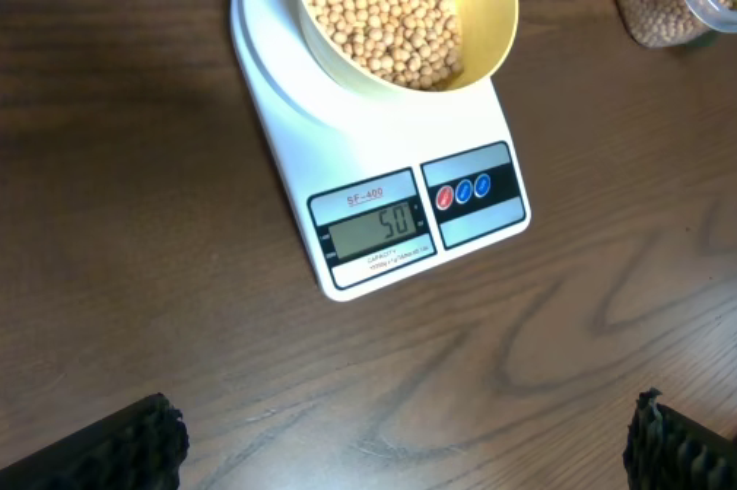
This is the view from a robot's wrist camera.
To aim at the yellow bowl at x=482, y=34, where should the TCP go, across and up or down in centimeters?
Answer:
4.1 cm to the right, 7.0 cm up
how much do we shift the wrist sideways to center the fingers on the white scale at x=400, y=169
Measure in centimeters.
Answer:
0.6 cm to the left
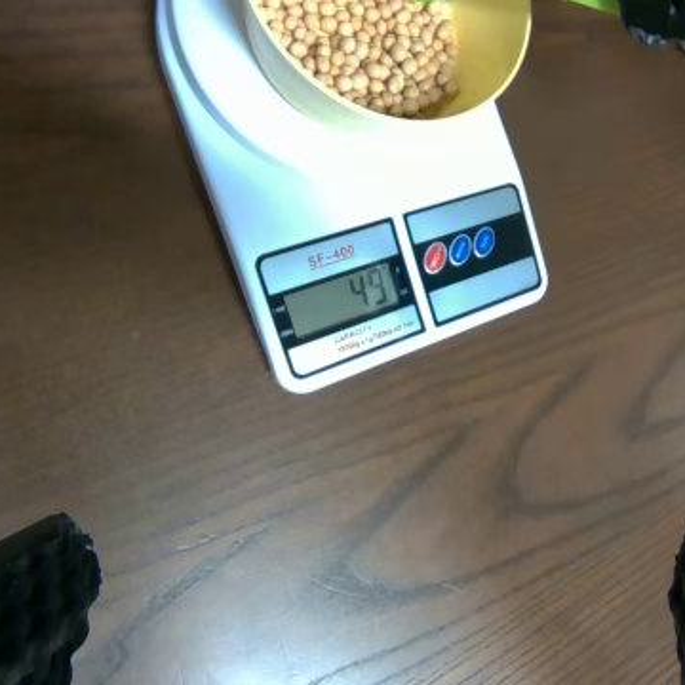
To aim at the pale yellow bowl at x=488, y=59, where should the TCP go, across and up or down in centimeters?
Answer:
4.2 cm to the right, 6.5 cm up
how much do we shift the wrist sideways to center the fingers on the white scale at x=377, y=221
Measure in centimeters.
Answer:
0.6 cm to the left
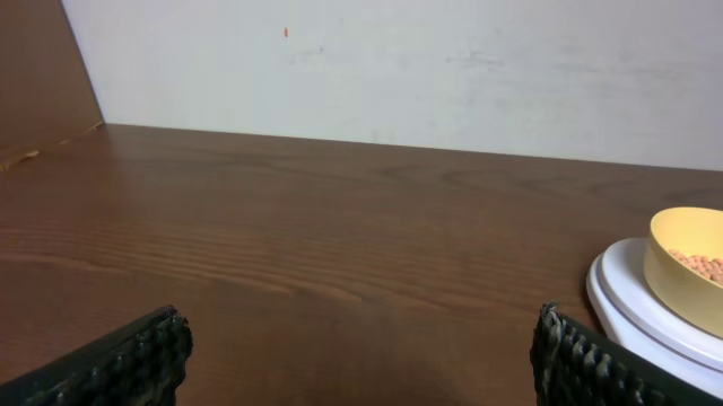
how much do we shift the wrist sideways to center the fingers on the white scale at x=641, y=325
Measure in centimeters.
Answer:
20.8 cm to the right
